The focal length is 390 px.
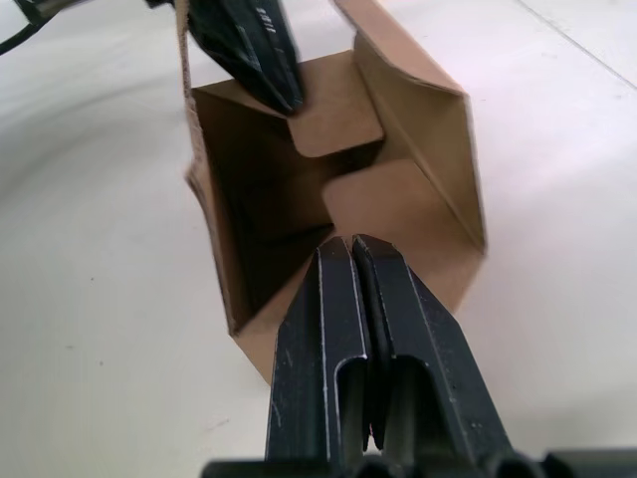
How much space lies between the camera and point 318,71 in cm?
14.2

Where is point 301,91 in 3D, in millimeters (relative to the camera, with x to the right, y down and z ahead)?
(-6, -51, 135)

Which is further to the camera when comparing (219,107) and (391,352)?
(219,107)

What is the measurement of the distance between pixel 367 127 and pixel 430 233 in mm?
47

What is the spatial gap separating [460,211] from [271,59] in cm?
7.8

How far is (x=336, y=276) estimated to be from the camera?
0.071 m

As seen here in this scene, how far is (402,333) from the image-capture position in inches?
2.40

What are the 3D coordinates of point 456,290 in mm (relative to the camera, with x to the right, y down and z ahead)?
(37, 14, 104)

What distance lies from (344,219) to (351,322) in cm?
5.9

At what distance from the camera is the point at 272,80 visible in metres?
0.129

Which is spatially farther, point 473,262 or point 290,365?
point 473,262

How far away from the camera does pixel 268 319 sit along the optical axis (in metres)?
0.102

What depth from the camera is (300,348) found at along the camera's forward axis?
6.1 cm

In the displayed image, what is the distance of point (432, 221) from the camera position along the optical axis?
0.369 ft

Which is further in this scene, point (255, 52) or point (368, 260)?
point (255, 52)

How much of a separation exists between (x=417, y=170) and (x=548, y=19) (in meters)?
0.201

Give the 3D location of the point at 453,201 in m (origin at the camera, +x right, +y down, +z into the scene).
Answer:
(0.040, -0.010, 0.115)

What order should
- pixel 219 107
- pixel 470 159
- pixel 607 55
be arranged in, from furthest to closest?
pixel 607 55, pixel 219 107, pixel 470 159

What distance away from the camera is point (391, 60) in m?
0.088

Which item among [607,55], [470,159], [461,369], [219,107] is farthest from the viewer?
[607,55]

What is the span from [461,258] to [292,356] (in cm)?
6.5

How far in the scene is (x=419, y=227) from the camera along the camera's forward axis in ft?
0.365

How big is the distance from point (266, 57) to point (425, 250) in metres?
0.081
